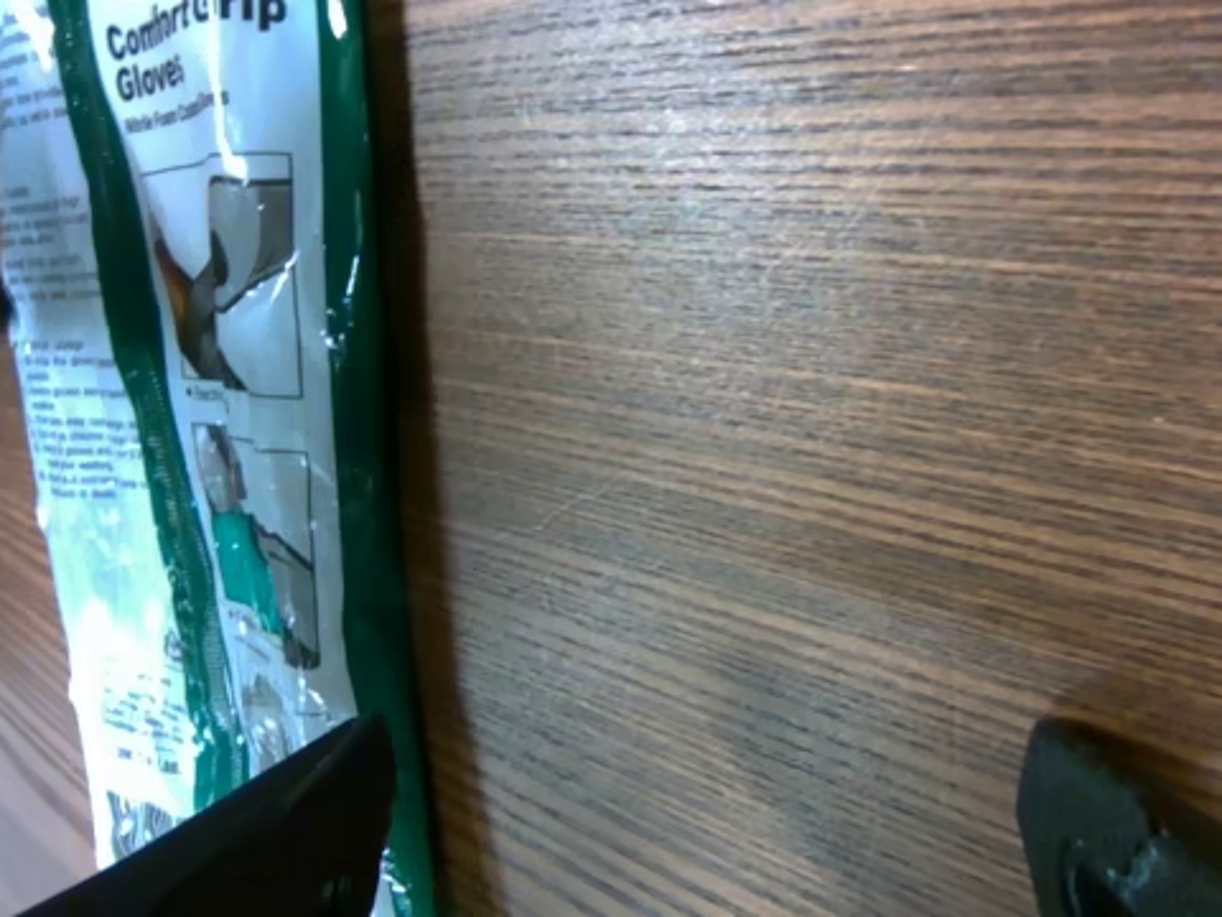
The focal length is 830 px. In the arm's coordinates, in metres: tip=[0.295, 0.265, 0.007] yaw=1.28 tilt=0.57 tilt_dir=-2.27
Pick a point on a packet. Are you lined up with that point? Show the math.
Packet: pixel (176, 105)
Spot straight below the gripper: (791, 681)
Gap right in the image ~ -0.110 m
Gap up in the image ~ 0.083 m
Image right, in the arm's axes = (cos(yaw), sin(yaw)) = (cos(1.28), sin(1.28)) = (0.287, 0.958)
Image up, in the arm's axes = (-sin(yaw), cos(yaw)) = (-0.958, 0.287)
Move = gap right * image right + gap up * image up = -0.110 * (0.287, 0.958) + 0.083 * (-0.958, 0.287) = (-0.111, -0.082) m
New position = tip + move = (0.295, 0.265) + (-0.111, -0.082) = (0.184, 0.183) m
Distance to move = sqrt((-0.111)**2 + (-0.082)**2) = 0.138 m
Lined up (within 0.02 m)? 0.138 >= 0.02, so no
